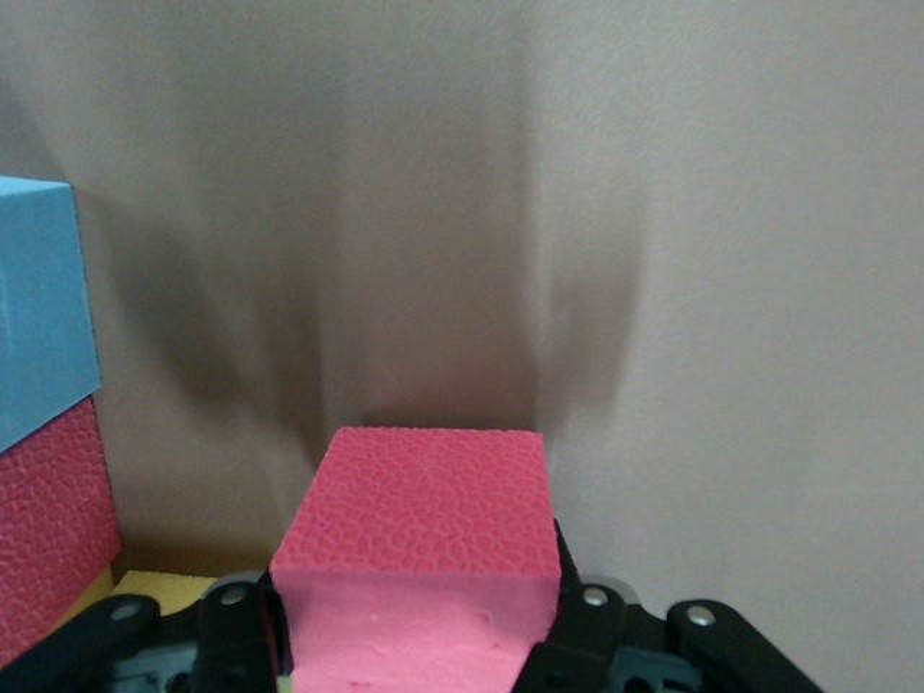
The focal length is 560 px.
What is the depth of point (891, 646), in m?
0.198
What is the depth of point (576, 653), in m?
0.090
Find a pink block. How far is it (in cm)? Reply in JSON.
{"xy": [415, 569], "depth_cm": 10.9}
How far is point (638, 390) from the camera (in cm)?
16.4
